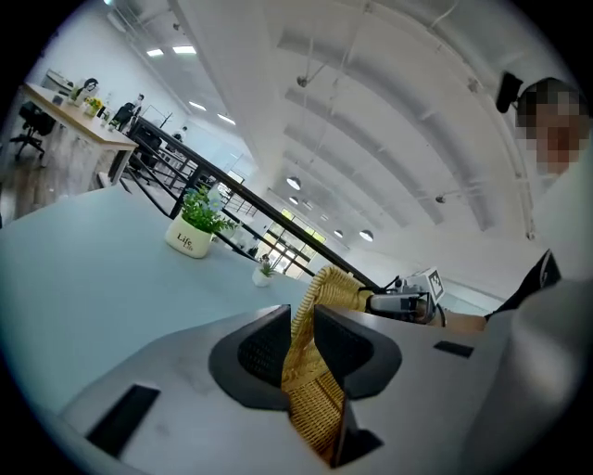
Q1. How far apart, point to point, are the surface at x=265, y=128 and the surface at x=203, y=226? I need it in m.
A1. 4.53

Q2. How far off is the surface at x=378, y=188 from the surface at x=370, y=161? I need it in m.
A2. 1.07

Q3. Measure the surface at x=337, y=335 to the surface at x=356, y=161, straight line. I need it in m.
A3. 4.70

